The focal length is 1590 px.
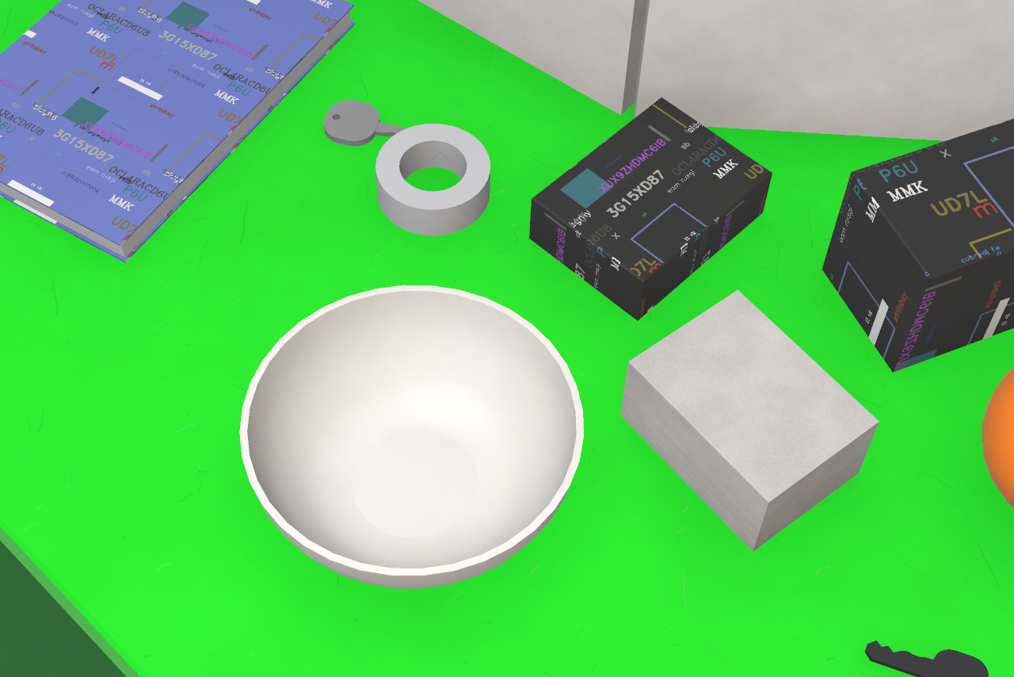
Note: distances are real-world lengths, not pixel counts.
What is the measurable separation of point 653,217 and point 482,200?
84 mm

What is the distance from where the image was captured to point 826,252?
0.75 metres

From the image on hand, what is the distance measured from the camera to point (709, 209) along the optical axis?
0.72m

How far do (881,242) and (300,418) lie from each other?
0.26m

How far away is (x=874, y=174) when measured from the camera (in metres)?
0.69

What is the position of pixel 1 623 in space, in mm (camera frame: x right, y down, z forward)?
(-515, 290, 1613)

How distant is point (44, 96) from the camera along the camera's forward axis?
0.78 meters

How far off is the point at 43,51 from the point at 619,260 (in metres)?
0.32

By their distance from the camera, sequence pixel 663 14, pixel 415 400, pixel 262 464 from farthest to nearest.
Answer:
pixel 663 14
pixel 415 400
pixel 262 464

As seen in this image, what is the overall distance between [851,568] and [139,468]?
30.1 cm

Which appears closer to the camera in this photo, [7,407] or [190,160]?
[7,407]

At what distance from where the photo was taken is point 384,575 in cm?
59.0

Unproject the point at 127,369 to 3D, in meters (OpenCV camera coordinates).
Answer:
(-0.168, 0.014, 0.703)

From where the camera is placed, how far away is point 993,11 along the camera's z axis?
2.363 feet

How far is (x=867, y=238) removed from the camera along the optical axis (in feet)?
2.27

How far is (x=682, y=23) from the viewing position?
29.02 inches

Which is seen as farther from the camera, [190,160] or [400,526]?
[190,160]

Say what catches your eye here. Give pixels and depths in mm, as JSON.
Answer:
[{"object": "box", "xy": [649, 207], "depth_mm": 725}, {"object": "key", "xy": [356, 124], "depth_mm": 786}]
